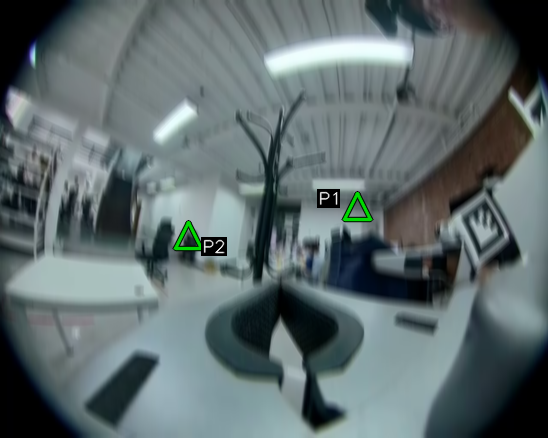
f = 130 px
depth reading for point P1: 3.96 metres
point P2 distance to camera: 3.45 metres
